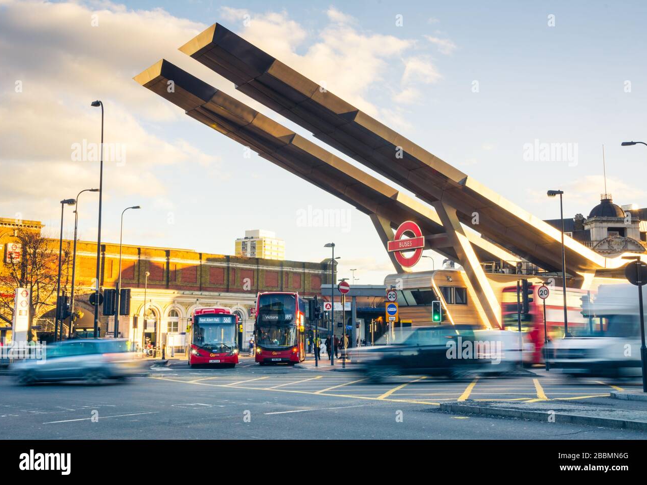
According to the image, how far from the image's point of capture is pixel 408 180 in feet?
136

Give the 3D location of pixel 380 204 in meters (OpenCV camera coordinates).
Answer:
(4.04, -2.70, 47.40)

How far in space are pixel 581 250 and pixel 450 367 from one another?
1108 inches

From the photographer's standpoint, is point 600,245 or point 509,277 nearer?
point 509,277

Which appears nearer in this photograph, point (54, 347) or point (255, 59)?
point (54, 347)

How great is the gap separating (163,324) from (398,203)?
3178 centimetres

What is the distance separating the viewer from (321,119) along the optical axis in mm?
37875

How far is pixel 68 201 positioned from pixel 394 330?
71.5 ft

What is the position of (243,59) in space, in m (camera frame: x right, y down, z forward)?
(-3.96, -9.13, 33.47)

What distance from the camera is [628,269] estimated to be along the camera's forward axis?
54.6 feet

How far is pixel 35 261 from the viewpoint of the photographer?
5123 centimetres

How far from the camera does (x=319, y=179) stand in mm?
44969

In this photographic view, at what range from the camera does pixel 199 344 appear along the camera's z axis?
3516cm

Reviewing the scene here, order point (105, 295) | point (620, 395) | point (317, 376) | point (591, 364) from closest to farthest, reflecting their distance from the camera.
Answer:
point (620, 395) → point (591, 364) → point (317, 376) → point (105, 295)

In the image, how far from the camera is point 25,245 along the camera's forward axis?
169 ft

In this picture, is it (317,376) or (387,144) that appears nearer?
(317,376)

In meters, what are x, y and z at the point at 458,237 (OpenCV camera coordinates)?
(8.60, -0.31, 42.87)

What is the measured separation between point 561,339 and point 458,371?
3.54 m

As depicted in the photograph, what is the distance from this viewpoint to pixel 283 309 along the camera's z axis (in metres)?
36.4

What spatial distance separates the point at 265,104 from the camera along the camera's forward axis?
38.0m

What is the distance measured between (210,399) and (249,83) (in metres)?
23.6
